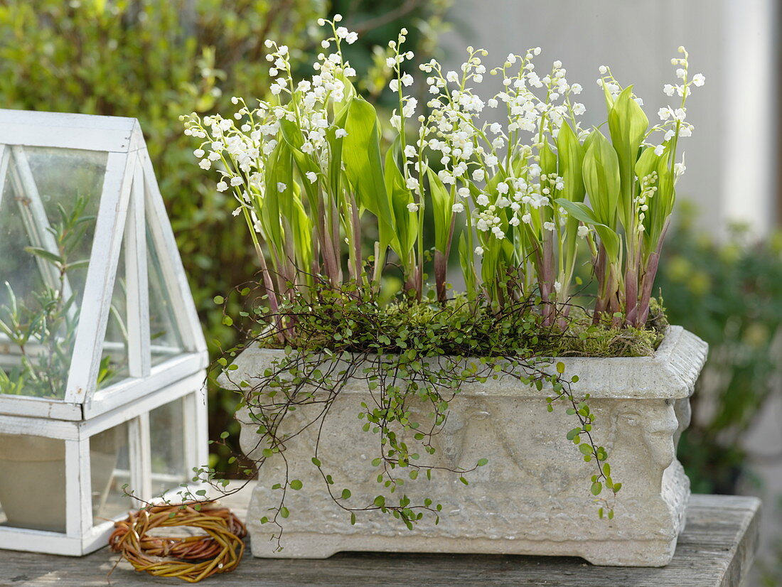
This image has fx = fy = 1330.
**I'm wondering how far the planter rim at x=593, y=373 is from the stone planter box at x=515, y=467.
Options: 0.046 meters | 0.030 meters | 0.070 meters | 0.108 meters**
0.108 meters

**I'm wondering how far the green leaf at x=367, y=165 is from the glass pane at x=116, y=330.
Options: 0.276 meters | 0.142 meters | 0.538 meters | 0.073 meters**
0.276 meters

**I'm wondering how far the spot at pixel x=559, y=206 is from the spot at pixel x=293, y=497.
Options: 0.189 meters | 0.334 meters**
0.334 meters

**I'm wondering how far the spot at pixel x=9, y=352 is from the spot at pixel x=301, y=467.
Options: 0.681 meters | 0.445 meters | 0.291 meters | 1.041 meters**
0.291 meters

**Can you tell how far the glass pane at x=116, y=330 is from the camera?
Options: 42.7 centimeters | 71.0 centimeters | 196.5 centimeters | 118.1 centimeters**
118.1 centimeters

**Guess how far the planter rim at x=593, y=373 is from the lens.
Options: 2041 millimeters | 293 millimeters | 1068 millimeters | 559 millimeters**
1068 millimeters

